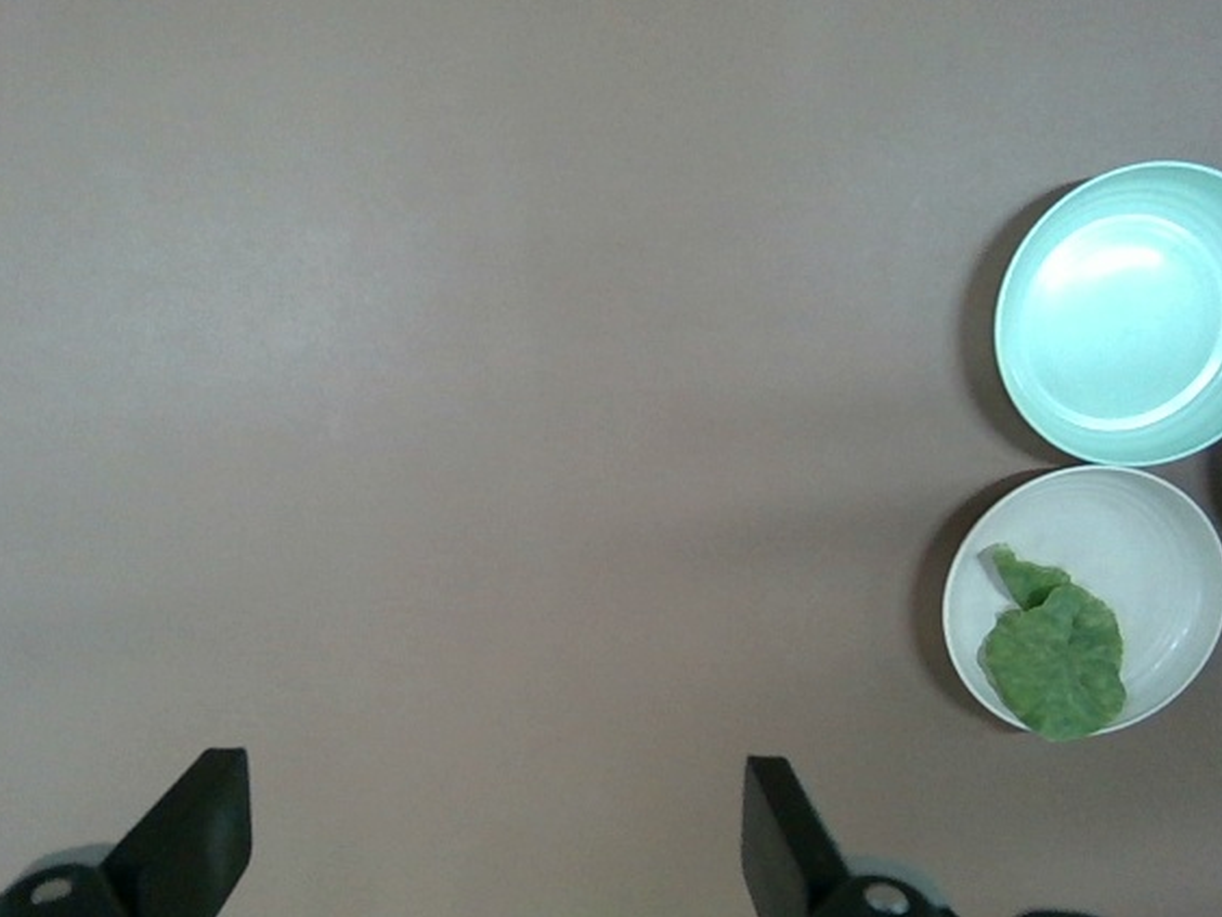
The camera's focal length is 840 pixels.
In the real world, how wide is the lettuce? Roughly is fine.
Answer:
4 inches
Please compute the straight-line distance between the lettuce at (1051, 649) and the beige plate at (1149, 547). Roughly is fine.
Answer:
4 inches
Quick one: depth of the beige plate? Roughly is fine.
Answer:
23 inches
